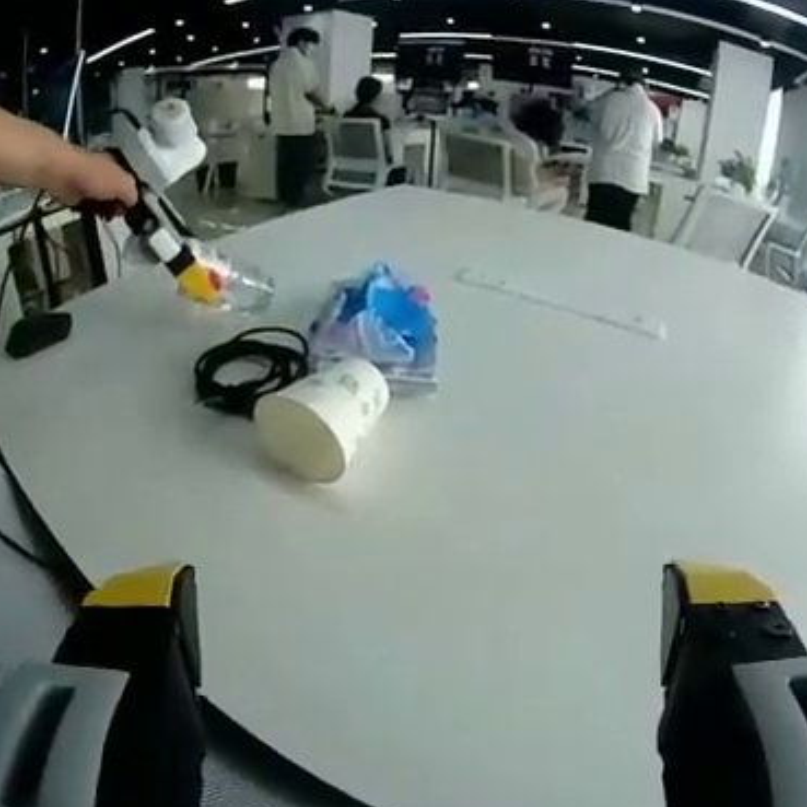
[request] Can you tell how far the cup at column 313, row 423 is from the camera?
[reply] 0.287m.
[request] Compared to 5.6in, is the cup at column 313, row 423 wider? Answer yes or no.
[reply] No.
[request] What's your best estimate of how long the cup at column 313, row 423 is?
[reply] 0.098m.
